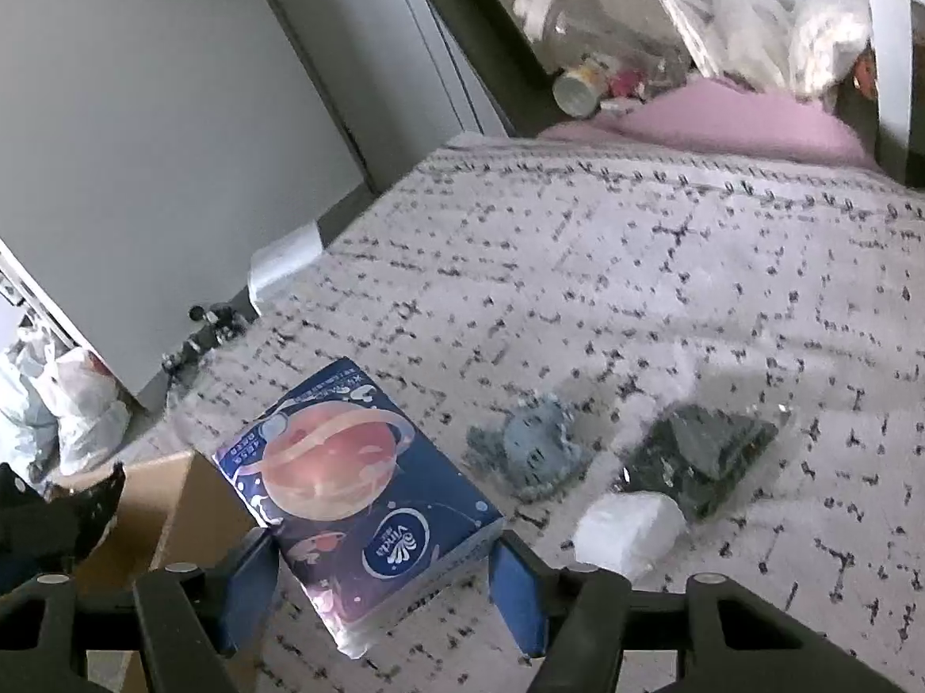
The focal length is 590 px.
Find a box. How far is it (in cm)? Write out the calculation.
Location: (373, 518)
Edge pixels: (284, 556), (428, 441)
Apparent size = sqrt((428 - 284)^2 + (556 - 441)^2) = 184 px
Physical size ≈ 4.1 cm
Distance from the camera = focal length * physical size / apparent size = 590 * 4.1 / 184 = 13.1 cm
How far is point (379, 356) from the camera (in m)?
0.454
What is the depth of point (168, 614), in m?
0.077
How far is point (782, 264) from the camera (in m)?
0.324
